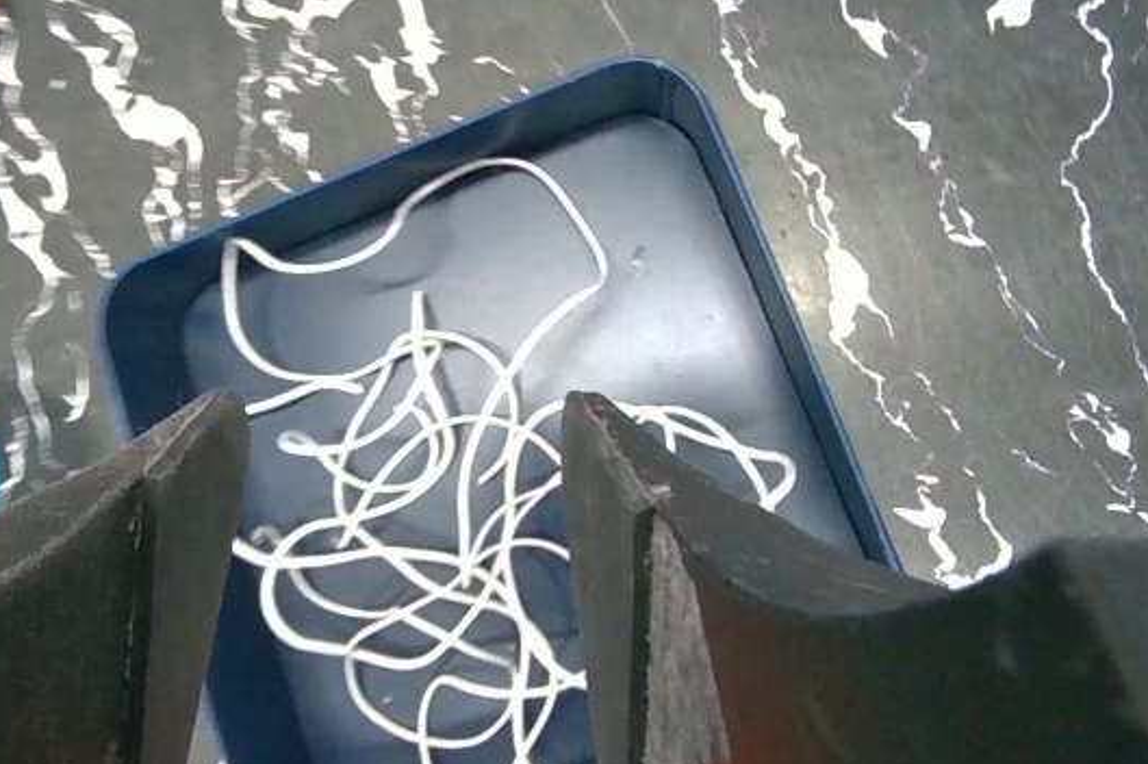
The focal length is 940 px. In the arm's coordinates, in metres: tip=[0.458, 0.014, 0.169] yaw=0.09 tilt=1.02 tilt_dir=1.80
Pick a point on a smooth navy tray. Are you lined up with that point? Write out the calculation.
Smooth navy tray: pixel (675, 313)
Spot straight below the gripper: (526, 418)
Gap right in the image ≈ 0.048 m
Gap up in the image ≈ 0.032 m
Image right, in the arm's axes = (cos(yaw), sin(yaw)) = (cos(0.09), sin(0.09)) = (0.996, 0.090)
Image up, in the arm's axes = (-sin(yaw), cos(yaw)) = (-0.090, 0.996)
Move = gap right * image right + gap up * image up = 0.048 * (0.996, 0.090) + 0.032 * (-0.090, 0.996) = (0.045, 0.036) m
Target = tip + move = (0.458, 0.014) + (0.045, 0.036) = (0.503, 0.050) m
Length of the move = sqrt(0.045^2 + 0.036^2) = 0.058 m
Lined up (within 0.02 m)? 0.058 >= 0.02, so no
